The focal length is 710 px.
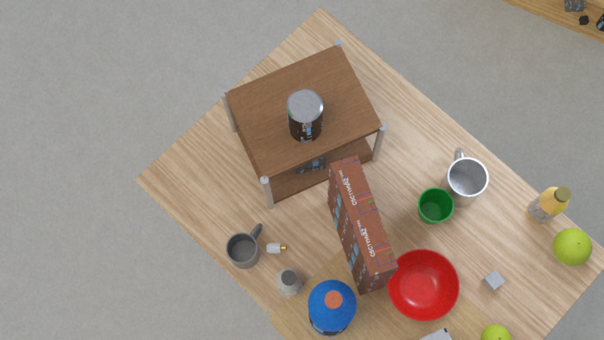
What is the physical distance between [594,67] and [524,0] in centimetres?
36.7

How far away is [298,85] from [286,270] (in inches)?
14.75

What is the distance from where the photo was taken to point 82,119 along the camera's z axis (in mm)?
2617

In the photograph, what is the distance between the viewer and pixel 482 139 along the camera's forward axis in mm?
2569

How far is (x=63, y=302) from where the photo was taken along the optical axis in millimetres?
2428

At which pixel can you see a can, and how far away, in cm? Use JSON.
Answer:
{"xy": [305, 115], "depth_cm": 126.8}

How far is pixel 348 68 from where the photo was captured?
1426 mm

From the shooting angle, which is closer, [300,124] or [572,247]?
[300,124]

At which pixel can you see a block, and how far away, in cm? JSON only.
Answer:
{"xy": [493, 280], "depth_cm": 148.2}

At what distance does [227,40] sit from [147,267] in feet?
2.964

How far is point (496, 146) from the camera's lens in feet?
8.402

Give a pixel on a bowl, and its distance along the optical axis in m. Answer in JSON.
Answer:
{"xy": [424, 285], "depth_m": 1.507}

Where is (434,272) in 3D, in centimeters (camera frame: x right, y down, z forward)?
(28.3, 21.8, 150.9)

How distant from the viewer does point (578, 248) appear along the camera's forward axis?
1.456 m

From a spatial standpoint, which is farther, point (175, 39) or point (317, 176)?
point (175, 39)

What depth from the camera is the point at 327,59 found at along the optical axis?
1432 millimetres

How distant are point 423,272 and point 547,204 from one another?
0.294m

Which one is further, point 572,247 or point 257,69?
point 257,69

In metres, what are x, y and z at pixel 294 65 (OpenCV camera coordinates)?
(-0.014, -0.210, 1.429)

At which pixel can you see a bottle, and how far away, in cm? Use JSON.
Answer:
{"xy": [331, 307], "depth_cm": 119.5}

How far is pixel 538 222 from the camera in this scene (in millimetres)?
1534
